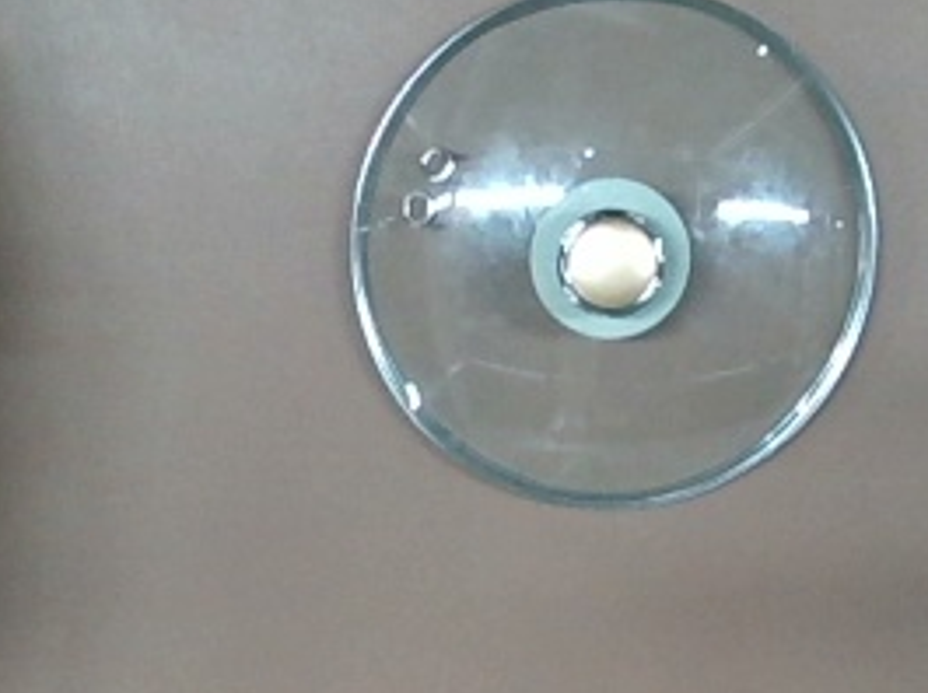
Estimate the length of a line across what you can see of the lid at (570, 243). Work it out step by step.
True size ≈ 24.1 cm
Edge pixels: (351, 243), (873, 243)
Size in pixels = 873 - 351 = 522 px
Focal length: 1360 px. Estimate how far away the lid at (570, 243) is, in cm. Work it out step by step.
Depth = focal length × true size / size in pixels = 1360 × 24.1 / 522 = 62.8 cm
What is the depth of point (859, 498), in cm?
65.3
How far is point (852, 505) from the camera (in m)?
0.654
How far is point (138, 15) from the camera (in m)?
0.612
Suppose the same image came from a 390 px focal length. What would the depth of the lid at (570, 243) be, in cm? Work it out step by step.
Depth = focal length × true size / size in pixels = 390 × 24.1 / 522 = 18.0 cm
